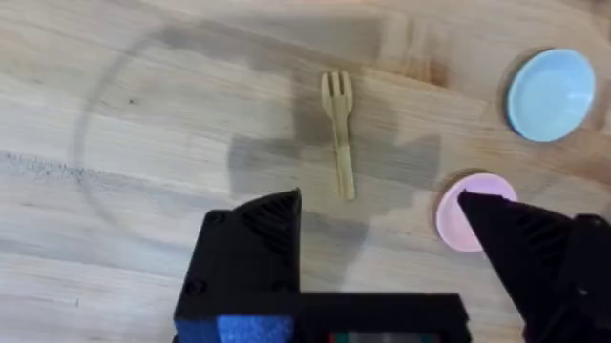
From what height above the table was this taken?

297mm

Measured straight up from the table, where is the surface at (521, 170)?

0mm

